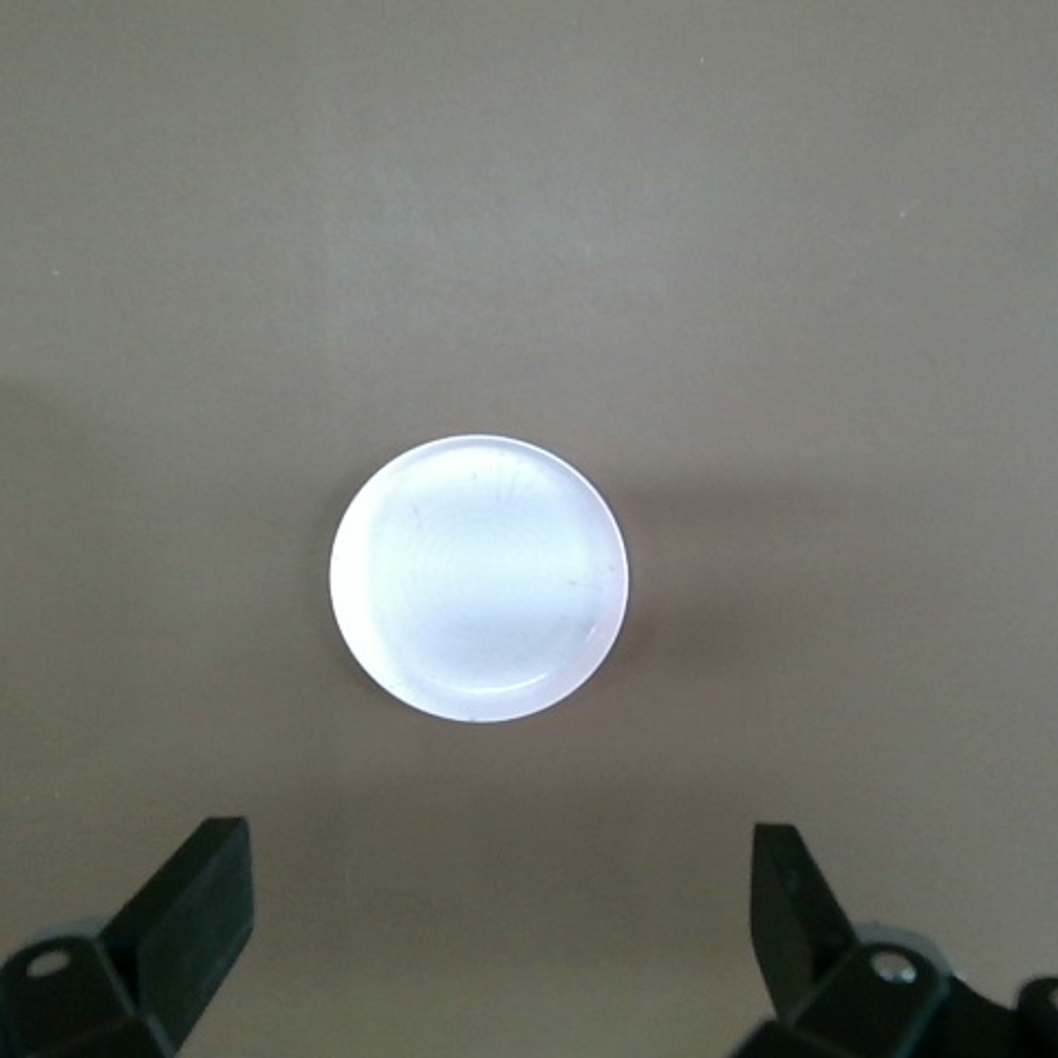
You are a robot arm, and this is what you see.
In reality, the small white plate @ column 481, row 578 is 184 millimeters wide.
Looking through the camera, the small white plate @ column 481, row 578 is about 546 millimeters away.
